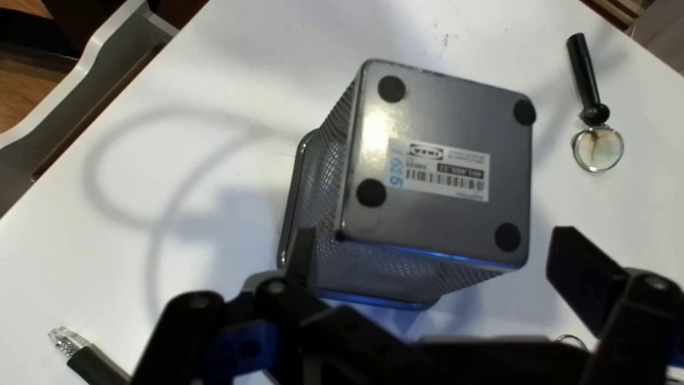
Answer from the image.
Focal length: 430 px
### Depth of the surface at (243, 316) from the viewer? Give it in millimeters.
approximately 113 mm

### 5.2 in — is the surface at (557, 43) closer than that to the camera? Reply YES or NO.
NO

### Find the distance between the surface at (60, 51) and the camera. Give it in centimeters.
approximately 78.4 cm

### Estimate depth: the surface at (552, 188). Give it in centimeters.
approximately 28.0 cm

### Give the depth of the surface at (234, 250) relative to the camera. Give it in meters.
approximately 0.234 m

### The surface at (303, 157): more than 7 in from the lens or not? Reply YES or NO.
YES

